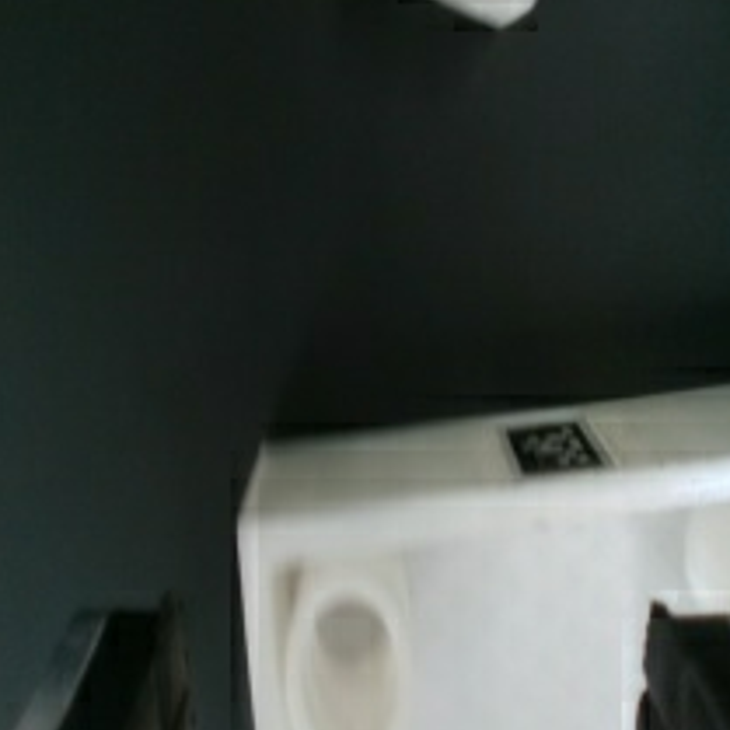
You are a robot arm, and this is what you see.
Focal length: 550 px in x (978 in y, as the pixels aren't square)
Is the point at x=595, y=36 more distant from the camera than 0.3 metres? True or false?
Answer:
False
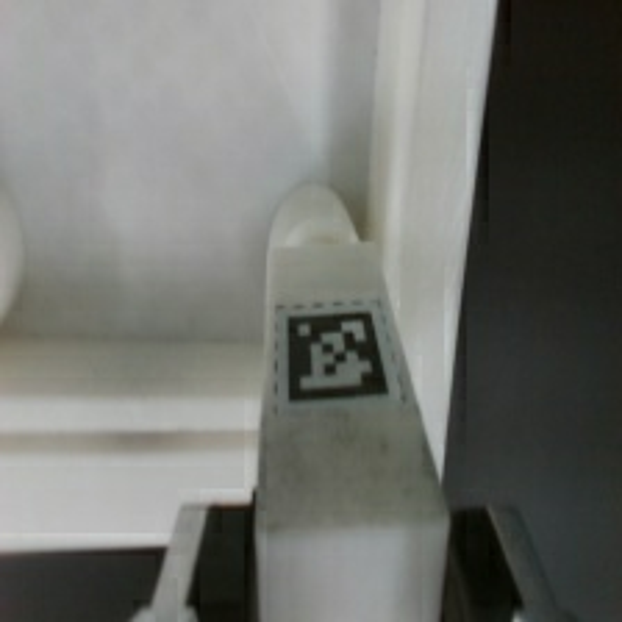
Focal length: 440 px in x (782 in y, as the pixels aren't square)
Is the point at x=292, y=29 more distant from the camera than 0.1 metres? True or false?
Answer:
True
